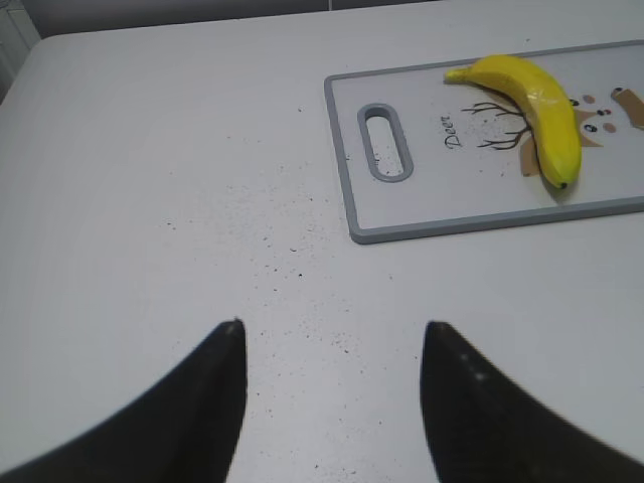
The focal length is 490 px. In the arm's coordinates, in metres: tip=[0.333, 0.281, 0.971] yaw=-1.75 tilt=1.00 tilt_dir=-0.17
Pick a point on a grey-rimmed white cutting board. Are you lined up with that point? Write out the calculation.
Grey-rimmed white cutting board: pixel (459, 185)
Spot straight below the gripper: below the image
Gap right in the image: about 0.111 m
Gap up in the image: about 0.244 m
Image right, in the arm's axes = (cos(yaw), sin(yaw)) = (cos(-1.75), sin(-1.75)) = (-0.178, -0.984)
Image up, in the arm's axes = (-sin(yaw), cos(yaw)) = (0.984, -0.178)
Move = gap right * image right + gap up * image up = 0.111 * (-0.178, -0.984) + 0.244 * (0.984, -0.178) = (0.220, -0.153) m
Target = tip + move = (0.333, 0.281) + (0.220, -0.153) = (0.553, 0.128) m
Length of the move = sqrt(0.220^2 + (-0.153)^2) = 0.268 m
Lined up (within 0.02 m)? 0.268 >= 0.02, so no
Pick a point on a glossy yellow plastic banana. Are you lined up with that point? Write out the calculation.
Glossy yellow plastic banana: pixel (513, 75)
Spot straight below the gripper: below the image
Gap right in the image: about 0.175 m
Gap up in the image: about 0.360 m
Image right, in the arm's axes = (cos(yaw), sin(yaw)) = (cos(-1.75), sin(-1.75)) = (-0.178, -0.984)
Image up, in the arm's axes = (-sin(yaw), cos(yaw)) = (0.984, -0.178)
Move = gap right * image right + gap up * image up = 0.175 * (-0.178, -0.984) + 0.360 * (0.984, -0.178) = (0.323, -0.236) m
Target = tip + move = (0.333, 0.281) + (0.323, -0.236) = (0.656, 0.045) m
Length of the move = sqrt(0.323^2 + (-0.236)^2) = 0.400 m
Lined up (within 0.02 m)? 0.400 >= 0.02, so no
